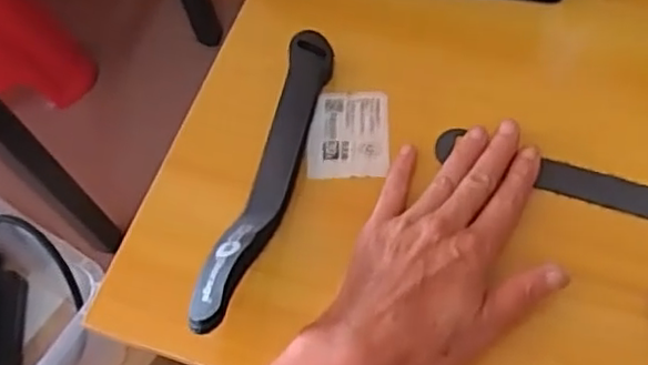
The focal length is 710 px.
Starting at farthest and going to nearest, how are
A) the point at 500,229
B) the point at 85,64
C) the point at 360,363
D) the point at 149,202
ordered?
the point at 85,64 → the point at 149,202 → the point at 500,229 → the point at 360,363

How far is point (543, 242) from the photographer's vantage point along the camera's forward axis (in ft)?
1.294

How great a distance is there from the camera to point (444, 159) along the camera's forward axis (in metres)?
0.418

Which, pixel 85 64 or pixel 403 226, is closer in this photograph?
pixel 403 226

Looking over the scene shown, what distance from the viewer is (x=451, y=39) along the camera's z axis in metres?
0.472

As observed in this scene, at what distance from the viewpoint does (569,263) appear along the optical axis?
390mm

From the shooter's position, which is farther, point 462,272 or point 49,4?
point 49,4

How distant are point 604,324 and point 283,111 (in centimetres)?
21.2

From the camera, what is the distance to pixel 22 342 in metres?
0.619

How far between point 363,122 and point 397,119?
2.2 cm

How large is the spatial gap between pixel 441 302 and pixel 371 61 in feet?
0.599

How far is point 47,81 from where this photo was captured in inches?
41.44

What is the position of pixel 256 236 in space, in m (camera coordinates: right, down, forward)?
(-0.034, 0.028, 0.374)

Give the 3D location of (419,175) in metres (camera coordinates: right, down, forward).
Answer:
(0.056, -0.004, 0.418)

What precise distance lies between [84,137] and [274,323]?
82.0 cm

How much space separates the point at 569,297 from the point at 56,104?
89.8 cm

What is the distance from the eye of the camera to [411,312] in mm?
343

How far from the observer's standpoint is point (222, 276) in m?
0.349

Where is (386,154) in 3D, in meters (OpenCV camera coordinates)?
(0.038, -0.017, 0.427)

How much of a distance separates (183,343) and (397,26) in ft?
0.800

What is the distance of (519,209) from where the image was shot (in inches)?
15.19

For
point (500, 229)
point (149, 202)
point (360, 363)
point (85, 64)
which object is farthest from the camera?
point (85, 64)

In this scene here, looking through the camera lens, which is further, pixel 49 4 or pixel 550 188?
pixel 49 4
